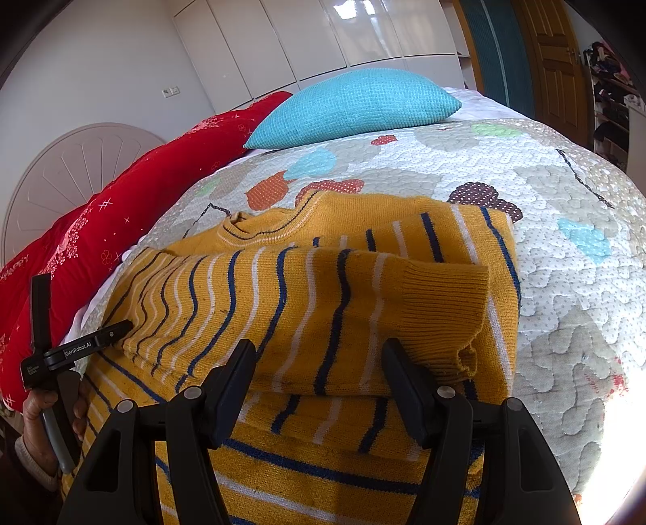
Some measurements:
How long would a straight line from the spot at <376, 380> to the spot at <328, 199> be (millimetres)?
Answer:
approximately 166 mm
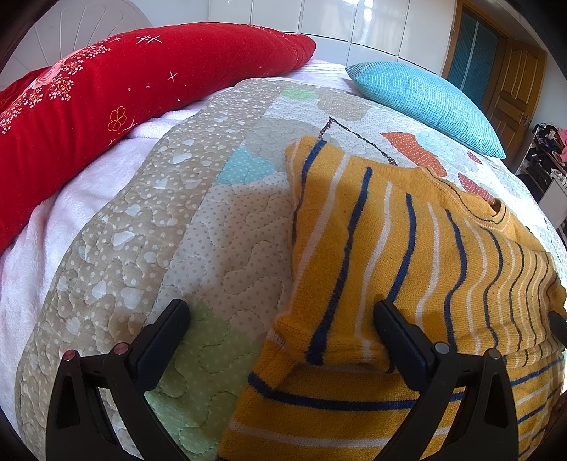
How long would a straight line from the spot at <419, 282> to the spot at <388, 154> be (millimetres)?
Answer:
approximately 206 mm
